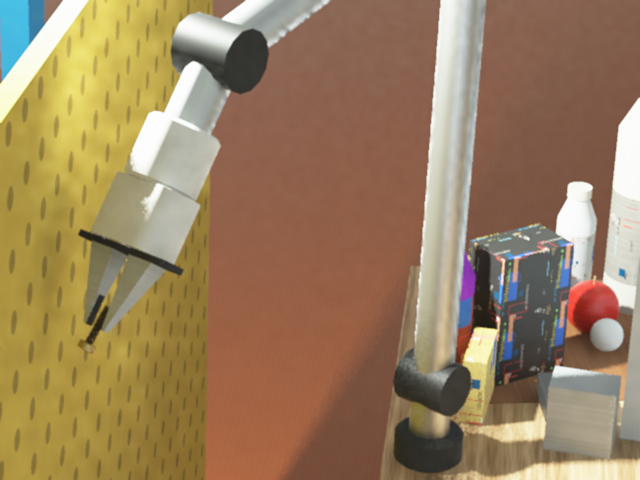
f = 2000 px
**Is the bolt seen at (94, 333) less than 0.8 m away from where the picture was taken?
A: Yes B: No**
B: No

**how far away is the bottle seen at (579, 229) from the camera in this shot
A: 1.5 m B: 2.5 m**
B: 2.5 m

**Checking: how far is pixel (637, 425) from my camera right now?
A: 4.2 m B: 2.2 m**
B: 2.2 m

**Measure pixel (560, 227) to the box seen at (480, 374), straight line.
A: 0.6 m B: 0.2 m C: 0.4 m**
C: 0.4 m

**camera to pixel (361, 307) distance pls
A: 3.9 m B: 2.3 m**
A: 3.9 m

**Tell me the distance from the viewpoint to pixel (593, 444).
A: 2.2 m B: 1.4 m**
A: 2.2 m

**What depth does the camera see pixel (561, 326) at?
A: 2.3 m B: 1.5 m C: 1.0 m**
A: 2.3 m

